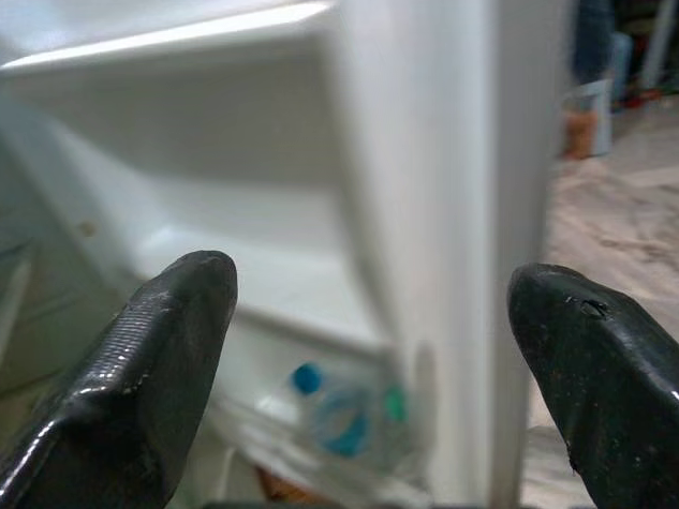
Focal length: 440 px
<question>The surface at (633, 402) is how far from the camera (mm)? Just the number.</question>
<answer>62</answer>
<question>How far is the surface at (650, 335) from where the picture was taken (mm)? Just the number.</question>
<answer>67</answer>
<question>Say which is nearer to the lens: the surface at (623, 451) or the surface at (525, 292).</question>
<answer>surface at (623, 451)</answer>
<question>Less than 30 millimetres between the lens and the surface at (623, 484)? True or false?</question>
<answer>false</answer>
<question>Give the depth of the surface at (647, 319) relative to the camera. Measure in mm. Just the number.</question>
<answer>72</answer>
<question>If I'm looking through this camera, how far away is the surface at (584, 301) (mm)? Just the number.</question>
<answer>77</answer>
